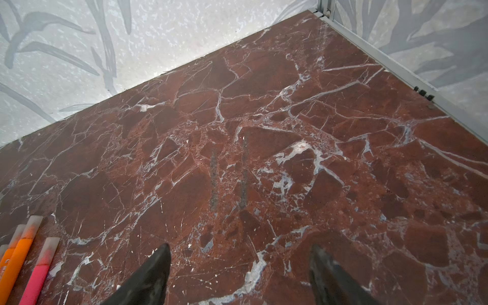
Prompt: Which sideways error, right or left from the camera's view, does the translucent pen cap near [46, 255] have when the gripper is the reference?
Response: left

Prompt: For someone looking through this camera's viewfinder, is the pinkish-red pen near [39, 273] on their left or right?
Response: left

